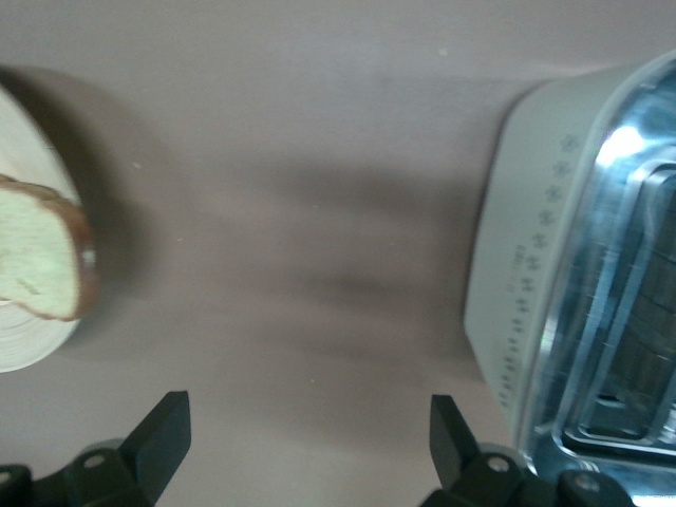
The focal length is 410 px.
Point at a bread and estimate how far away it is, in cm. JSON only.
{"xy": [48, 269], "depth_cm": 35.7}
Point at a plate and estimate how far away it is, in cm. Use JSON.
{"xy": [29, 337], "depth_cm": 42.3}
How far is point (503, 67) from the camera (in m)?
0.33
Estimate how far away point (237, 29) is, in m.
0.34
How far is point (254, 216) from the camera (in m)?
0.39
